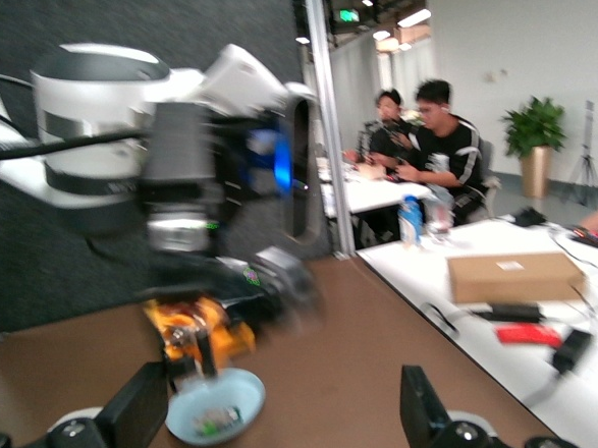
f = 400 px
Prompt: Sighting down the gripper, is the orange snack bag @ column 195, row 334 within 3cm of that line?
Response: No.

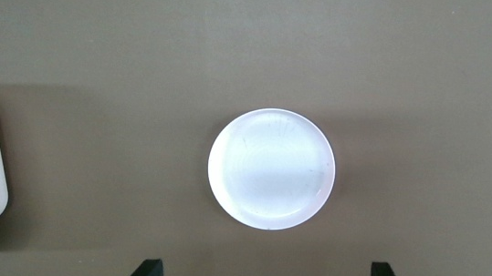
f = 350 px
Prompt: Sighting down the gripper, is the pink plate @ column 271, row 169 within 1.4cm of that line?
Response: No.

